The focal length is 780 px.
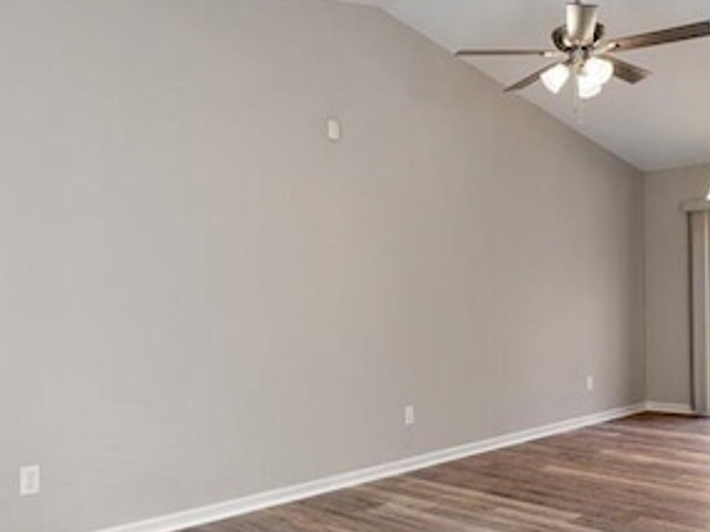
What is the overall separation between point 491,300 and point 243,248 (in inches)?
86.4

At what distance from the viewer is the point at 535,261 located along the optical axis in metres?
6.20

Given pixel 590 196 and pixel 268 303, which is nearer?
pixel 268 303

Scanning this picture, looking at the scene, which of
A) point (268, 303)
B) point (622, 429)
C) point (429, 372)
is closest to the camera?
point (268, 303)

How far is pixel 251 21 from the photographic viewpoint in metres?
4.45

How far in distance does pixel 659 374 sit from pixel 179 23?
222 inches

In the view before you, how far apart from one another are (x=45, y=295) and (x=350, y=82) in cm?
225

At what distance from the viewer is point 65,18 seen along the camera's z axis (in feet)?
12.5

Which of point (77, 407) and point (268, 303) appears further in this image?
point (268, 303)

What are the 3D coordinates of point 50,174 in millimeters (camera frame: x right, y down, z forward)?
(-1381, -413, 3716)

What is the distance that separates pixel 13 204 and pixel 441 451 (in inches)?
124

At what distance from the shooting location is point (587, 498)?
4.30m

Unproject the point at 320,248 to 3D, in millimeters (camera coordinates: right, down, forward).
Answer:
(-193, -97, 4709)

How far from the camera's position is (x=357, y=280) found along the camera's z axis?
4.89 m

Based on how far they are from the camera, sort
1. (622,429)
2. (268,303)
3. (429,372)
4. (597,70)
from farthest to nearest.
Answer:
(622,429) → (429,372) → (268,303) → (597,70)

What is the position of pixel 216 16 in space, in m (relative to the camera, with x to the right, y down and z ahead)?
(-0.73, -1.34, 4.31)

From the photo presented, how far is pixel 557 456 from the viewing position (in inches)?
213

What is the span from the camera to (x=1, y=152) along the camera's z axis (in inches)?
141

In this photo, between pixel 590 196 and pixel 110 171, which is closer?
pixel 110 171

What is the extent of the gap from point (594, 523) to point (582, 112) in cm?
372

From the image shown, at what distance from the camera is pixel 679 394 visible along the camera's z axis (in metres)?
7.30

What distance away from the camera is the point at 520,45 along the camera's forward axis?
17.5ft

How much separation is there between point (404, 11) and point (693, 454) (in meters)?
3.68
